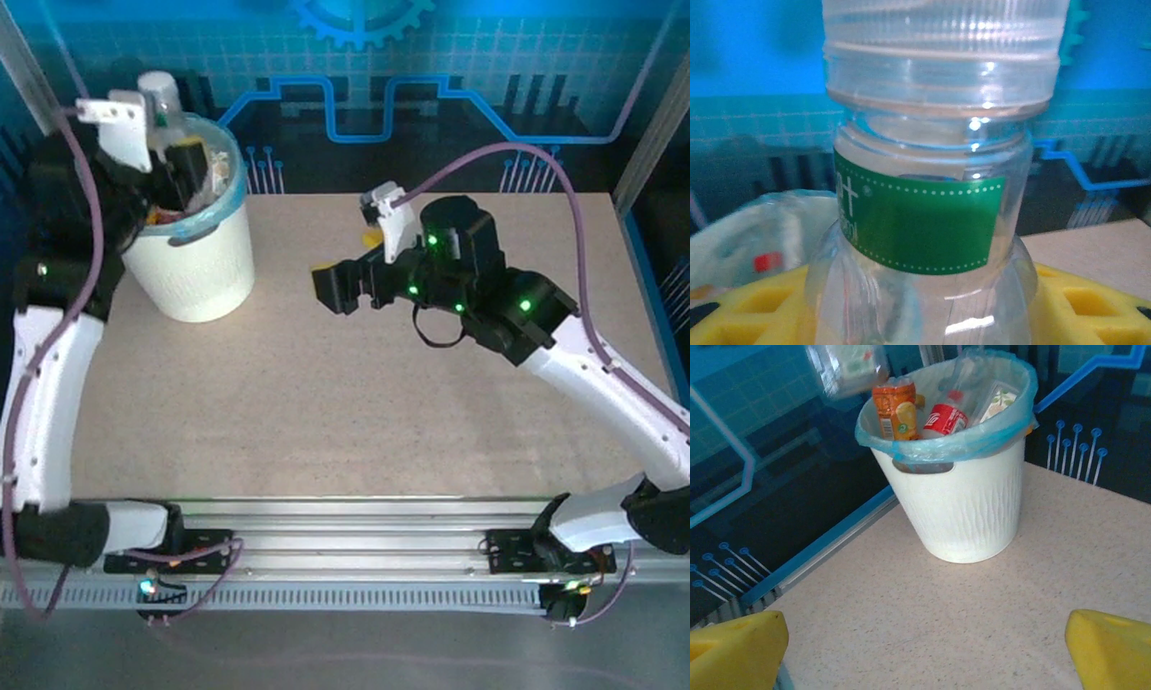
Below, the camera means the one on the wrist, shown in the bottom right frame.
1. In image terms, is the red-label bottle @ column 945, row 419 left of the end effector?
No.
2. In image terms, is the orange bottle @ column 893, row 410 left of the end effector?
Yes.
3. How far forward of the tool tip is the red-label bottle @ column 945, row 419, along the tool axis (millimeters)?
Approx. 380 mm.
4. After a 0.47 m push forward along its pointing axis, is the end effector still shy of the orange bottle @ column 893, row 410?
No.
